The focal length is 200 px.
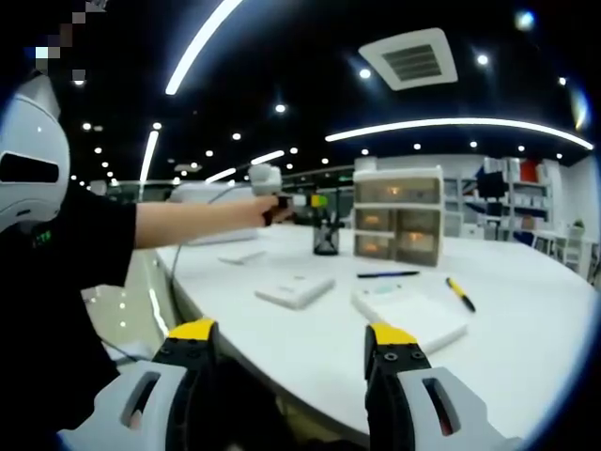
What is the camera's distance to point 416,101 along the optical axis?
231.5 centimetres

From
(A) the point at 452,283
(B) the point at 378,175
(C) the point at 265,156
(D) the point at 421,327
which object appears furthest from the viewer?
(C) the point at 265,156

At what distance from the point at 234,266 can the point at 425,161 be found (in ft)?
18.514

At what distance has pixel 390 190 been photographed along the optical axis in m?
0.420

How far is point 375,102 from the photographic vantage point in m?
2.671

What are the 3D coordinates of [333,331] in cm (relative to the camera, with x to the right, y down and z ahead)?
(4.2, 10.6, 19.3)

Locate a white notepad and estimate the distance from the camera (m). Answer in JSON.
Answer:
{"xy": [409, 315], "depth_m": 0.181}

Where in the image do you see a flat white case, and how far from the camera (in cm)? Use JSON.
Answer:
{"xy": [295, 289], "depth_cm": 28.5}

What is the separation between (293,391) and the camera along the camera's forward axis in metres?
0.112

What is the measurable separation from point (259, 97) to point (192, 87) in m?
1.129

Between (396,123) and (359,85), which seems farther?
(396,123)

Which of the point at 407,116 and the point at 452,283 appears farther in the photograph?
the point at 407,116

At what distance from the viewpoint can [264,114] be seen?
3.305 m

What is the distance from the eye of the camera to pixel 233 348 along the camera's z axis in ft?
0.549

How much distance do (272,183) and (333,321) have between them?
1.084ft

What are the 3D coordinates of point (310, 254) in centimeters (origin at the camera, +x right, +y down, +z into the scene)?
(4.7, 6.5, 59.0)

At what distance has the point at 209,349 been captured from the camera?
0.255ft

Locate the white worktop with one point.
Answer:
(527, 348)

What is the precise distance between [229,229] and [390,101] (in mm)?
3491

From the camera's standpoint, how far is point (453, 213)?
1555 millimetres
